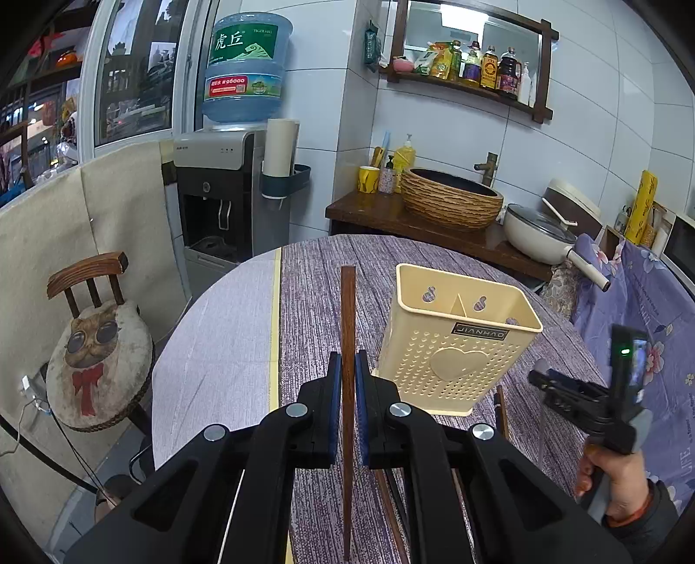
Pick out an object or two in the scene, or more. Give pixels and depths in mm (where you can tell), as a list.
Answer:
- woven basket (452, 200): 730 mm
- dark wooden chopstick (348, 347): 113 mm
- water dispenser (216, 191)
- round desk (316, 278): 487 mm
- cream utensil holder (456, 347): 215 mm
- cat-cushioned chair (95, 339)

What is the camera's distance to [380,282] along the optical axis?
0.502 m

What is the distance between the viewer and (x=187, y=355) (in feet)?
0.998

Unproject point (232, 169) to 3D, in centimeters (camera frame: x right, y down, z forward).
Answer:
(-31.5, -33.2, 62.3)

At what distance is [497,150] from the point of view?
0.918m

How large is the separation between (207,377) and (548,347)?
1.866 feet

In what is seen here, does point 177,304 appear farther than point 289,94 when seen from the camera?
Yes

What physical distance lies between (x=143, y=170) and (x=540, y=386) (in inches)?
41.43

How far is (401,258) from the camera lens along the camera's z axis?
0.596 meters

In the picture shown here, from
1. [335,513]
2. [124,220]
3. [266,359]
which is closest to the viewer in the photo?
[335,513]

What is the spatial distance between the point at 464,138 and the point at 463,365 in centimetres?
110.4

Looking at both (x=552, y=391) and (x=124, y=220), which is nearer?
(x=552, y=391)

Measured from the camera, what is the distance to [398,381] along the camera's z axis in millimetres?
255

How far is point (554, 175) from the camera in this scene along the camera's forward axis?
86.0 cm

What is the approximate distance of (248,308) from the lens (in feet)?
1.309

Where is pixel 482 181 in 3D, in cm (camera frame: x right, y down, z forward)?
(56.7, -46.1, 95.5)

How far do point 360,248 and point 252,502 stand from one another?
59.1cm

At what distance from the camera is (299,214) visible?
96.7 cm
